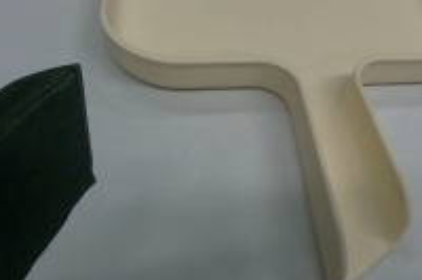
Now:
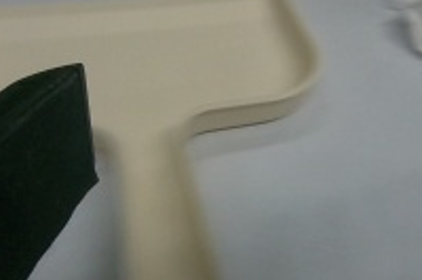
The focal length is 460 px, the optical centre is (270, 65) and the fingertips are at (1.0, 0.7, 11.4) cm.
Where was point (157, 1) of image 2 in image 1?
out of view
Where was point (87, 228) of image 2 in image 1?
[272, 164]
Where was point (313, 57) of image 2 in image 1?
out of view
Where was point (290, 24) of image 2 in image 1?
out of view
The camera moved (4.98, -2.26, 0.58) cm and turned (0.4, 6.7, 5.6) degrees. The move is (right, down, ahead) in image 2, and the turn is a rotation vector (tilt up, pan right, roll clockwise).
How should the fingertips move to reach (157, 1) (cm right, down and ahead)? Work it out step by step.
In image 1: out of view, so can't triangulate
Estimated depth ≈ 25.7 cm
Right of the camera = (x - centre x) × depth / focal length = (157 - 270) × 25.7 / 460 = -6.3 cm
Down from the camera = (y - centre y) × depth / focal length = (1 - 65) × 25.7 / 460 = -3.6 cm
From the fingertips = (right, down, depth) - fingertips = (-6.3, -3.6, 25.7) - (1.0, 0.7, 11.4) = (-7.3, -4.3, 14.3) cm
Between the fingers? no
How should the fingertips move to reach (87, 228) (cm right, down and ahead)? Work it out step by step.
In image 1: (272, 164)
Lens distortion: small
With the camera's turn undone = (272, 164) rotated by (-0.4, -6.7, -5.6) degrees = (228, 170)
Disparity in x = 228 - 87 = 141 px
Pixels from centre = 228 - 270 = -42 px
Depth = (focal length × move right - pixels from centre × move ahead) / disparity = (460 × 4.98 - (-42) × 0.58) / 141 = (2290.8 - (-24.36)) / 141 = 2315.16 / 141 = 16.4 cm
Right of the camera = (x - centre x) × depth / focal length = (87 - 270) × 16.4 / 460 = -6.5 cm
Down from the camera = (y - centre y) × depth / focal length = (228 - 65) × 16.4 / 460 = 5.8 cm
From the fingertips = (right, down, depth) - fingertips = (-6.5, 5.8, 16.4) - (1.0, 0.7, 11.4) = (-7.5, 5.1, 5.0) cm
Between the fingers? no
